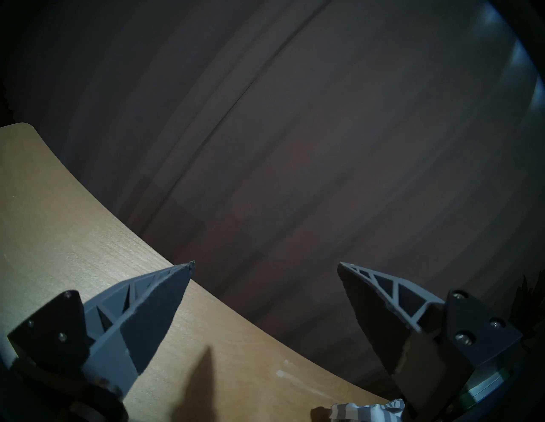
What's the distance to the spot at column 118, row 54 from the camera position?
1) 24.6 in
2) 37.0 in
1
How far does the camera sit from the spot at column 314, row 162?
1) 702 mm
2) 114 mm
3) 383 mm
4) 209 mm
1
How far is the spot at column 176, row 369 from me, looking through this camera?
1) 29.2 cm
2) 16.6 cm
2
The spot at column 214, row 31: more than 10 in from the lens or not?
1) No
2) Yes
2
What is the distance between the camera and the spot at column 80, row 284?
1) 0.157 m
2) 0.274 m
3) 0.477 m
1
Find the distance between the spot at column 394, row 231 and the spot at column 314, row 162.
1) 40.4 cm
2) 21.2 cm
1
